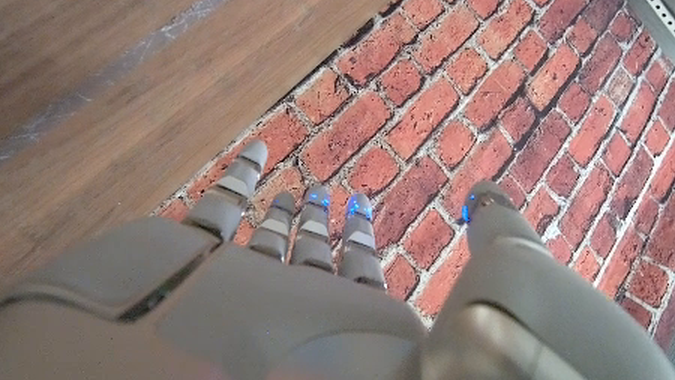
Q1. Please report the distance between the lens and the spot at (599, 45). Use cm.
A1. I'd say 73.7 cm.

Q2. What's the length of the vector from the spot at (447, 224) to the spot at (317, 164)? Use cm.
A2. I get 23.6 cm.

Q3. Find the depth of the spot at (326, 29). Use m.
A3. About 0.457 m from the camera.

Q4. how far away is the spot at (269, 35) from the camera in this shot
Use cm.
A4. About 34.7 cm.

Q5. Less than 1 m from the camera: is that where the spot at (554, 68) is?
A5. Yes.

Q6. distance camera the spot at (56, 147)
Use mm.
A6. I'd say 233 mm.

